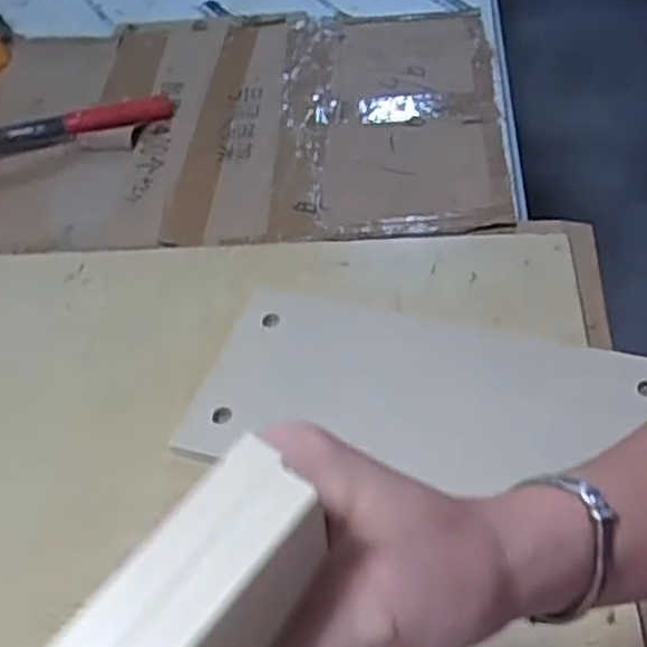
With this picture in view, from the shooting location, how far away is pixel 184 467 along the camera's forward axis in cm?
62.5

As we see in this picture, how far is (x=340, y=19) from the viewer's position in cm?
99.2

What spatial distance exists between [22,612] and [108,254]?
0.327m

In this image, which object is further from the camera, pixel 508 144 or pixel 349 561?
pixel 508 144

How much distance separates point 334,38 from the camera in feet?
3.193

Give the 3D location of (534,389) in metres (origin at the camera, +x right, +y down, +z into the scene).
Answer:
(0.159, 0.049, 0.611)

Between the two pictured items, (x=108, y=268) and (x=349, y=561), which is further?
(x=108, y=268)

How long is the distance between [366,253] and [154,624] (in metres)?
0.580

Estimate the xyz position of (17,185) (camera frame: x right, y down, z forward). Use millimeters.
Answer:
(-310, -141, 864)

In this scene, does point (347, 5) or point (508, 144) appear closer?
point (508, 144)

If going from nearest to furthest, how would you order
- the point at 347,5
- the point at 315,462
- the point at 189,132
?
1. the point at 315,462
2. the point at 189,132
3. the point at 347,5

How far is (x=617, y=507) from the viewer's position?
0.281 metres

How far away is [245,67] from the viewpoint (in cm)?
93.4

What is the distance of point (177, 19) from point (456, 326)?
24.61 inches

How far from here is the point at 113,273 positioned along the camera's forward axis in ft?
2.484

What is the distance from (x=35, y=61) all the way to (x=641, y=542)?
0.950m

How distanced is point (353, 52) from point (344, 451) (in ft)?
2.605

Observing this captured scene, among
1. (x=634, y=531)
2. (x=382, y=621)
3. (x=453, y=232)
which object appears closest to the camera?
(x=382, y=621)

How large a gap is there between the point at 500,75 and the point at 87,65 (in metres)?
0.496

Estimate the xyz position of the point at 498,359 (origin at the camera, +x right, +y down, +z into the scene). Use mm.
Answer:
(136, 28, 631)

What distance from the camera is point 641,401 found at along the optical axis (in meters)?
0.590

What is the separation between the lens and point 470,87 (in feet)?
2.876

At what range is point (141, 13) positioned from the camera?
3.505 ft
